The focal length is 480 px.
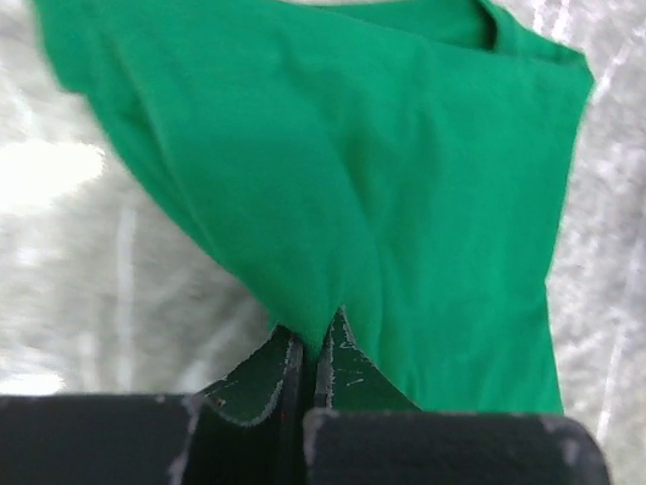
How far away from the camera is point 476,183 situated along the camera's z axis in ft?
0.738

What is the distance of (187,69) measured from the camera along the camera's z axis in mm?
174

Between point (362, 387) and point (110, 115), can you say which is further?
point (110, 115)

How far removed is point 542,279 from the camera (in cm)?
25.4

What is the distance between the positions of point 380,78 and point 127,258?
0.410ft

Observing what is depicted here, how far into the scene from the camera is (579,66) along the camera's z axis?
240 millimetres

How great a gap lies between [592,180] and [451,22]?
0.127m

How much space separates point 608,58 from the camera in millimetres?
265

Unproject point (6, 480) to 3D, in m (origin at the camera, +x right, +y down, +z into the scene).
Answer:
(-0.020, 0.015, 0.031)

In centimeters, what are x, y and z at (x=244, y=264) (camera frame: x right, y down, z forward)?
(-3.0, 0.8, 18.3)

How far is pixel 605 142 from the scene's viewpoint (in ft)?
0.887

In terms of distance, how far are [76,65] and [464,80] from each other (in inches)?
6.17

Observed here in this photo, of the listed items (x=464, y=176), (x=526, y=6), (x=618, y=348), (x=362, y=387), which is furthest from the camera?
(x=618, y=348)

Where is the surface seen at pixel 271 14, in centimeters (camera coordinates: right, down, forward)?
(-1.9, -8.7, 18.5)

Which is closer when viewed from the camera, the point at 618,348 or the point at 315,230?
the point at 315,230

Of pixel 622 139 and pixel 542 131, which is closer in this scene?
pixel 542 131

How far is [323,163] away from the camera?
19.5 centimetres

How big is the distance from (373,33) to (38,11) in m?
0.122

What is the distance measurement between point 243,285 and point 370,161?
7.5cm

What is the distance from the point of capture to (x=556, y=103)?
235mm

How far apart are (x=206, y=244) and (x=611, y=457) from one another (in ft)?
0.968

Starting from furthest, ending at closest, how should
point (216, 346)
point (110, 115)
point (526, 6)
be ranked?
point (526, 6) > point (216, 346) > point (110, 115)

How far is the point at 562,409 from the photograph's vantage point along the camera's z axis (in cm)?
27.0
